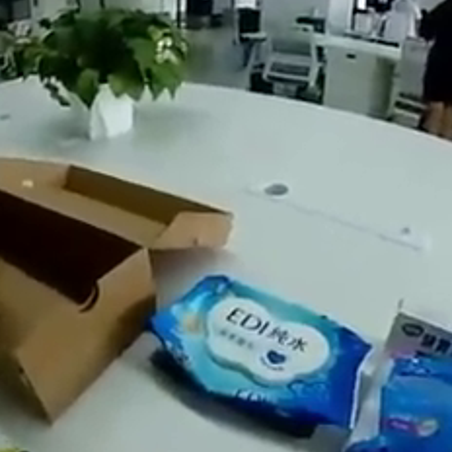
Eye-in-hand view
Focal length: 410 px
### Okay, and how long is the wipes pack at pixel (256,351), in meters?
0.176

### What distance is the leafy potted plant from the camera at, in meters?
0.688

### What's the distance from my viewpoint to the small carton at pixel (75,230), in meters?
0.396

